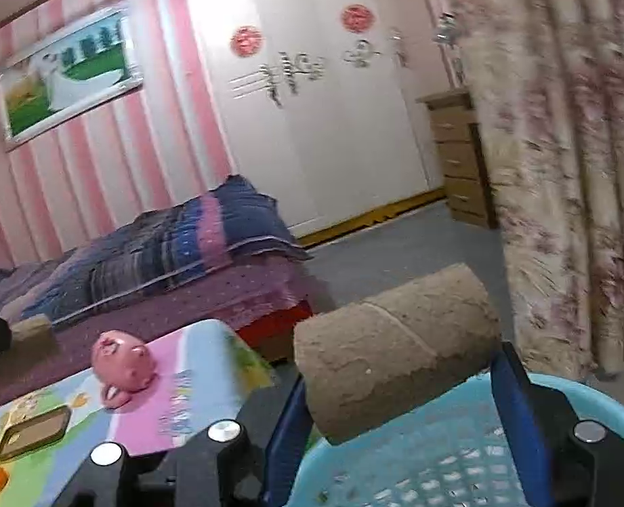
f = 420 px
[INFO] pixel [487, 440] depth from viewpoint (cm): 31
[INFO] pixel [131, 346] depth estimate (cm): 51
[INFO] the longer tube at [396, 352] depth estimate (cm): 10
